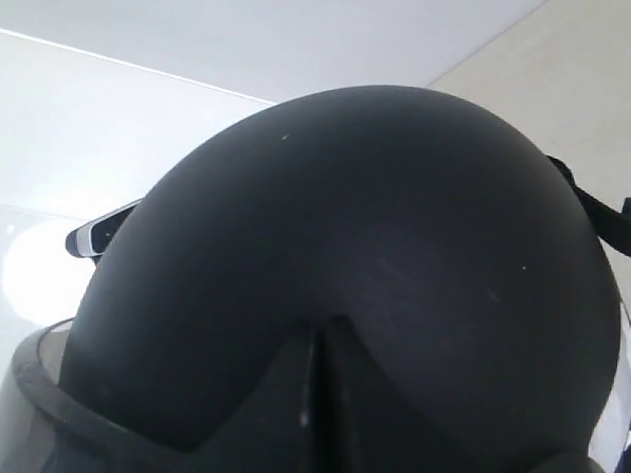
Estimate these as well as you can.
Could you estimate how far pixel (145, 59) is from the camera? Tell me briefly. Its depth is about 77.3 cm.
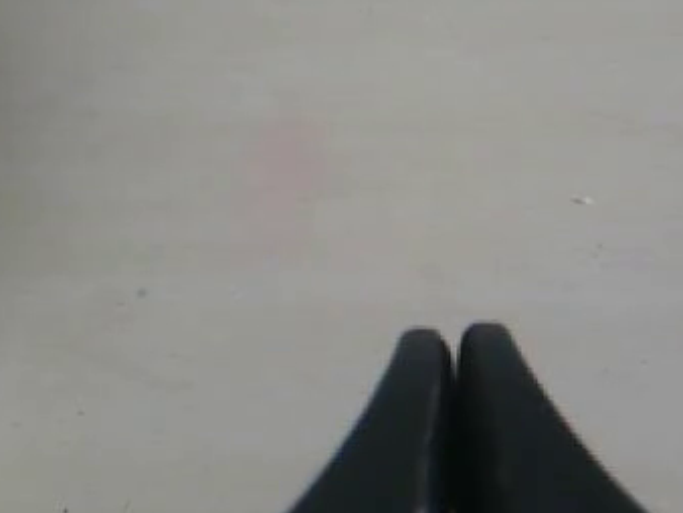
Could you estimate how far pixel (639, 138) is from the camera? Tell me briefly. Its depth is about 44.4 cm.
